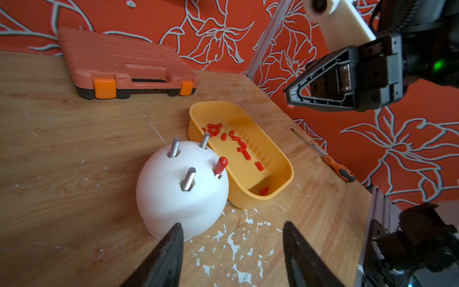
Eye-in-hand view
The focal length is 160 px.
how far the yellow tray at [249, 180] from gripper fingers
In inches, please.

Around 10.5 inches

